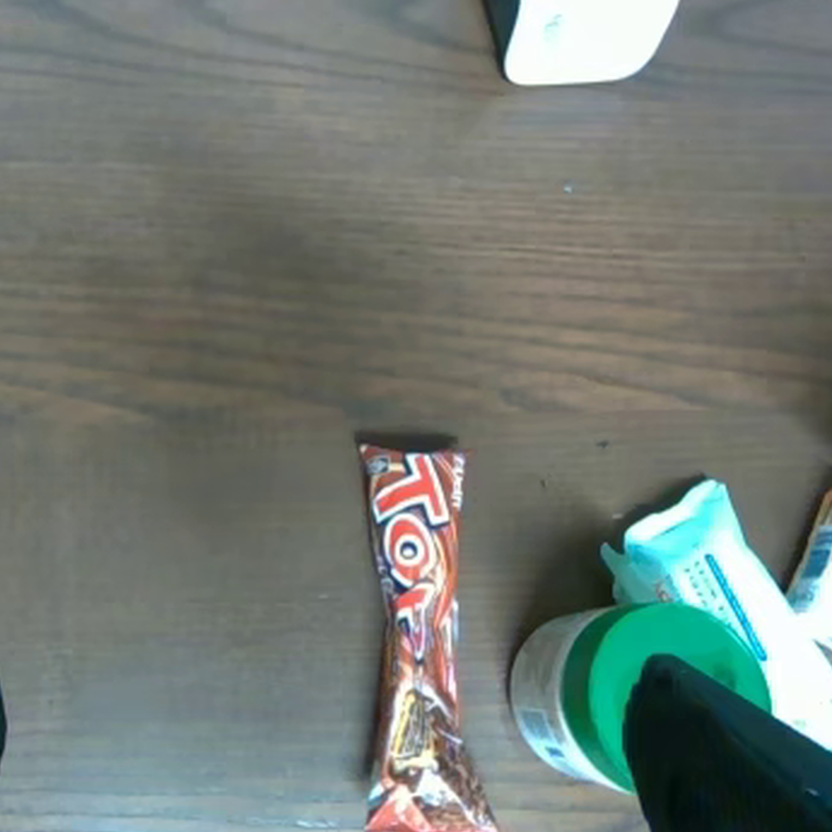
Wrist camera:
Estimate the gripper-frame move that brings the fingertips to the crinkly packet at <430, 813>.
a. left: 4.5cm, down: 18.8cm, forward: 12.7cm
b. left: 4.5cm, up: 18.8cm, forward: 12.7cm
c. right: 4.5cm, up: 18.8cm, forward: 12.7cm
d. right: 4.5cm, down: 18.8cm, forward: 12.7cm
d.
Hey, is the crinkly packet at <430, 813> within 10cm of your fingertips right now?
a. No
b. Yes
a.
